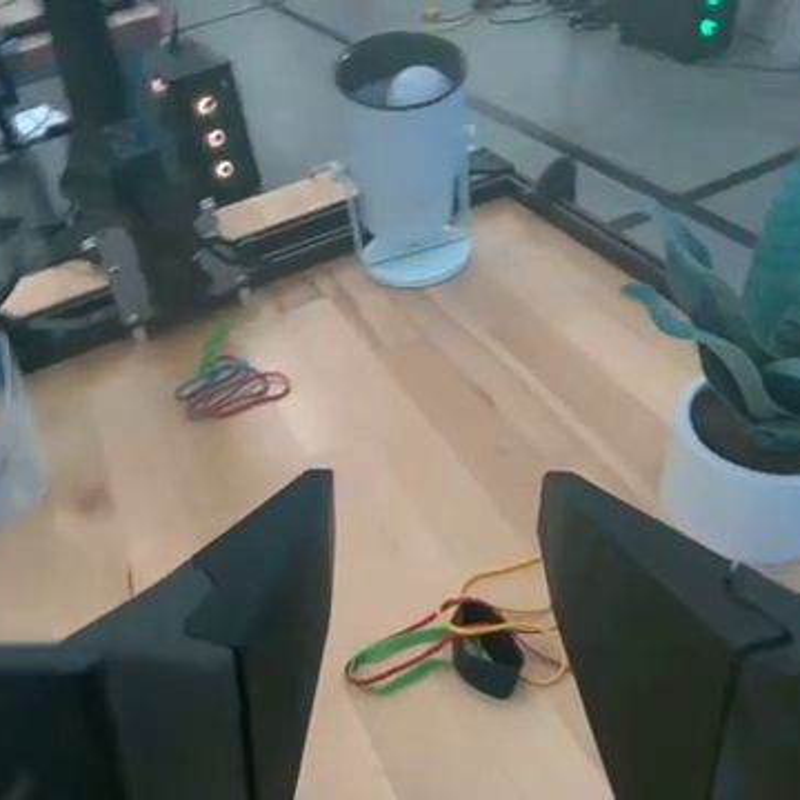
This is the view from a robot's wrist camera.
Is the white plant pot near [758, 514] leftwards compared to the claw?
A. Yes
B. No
B. No
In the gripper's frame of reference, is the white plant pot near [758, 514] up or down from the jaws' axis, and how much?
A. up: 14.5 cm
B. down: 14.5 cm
B. down: 14.5 cm
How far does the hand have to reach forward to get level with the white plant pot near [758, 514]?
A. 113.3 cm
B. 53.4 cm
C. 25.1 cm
C. 25.1 cm
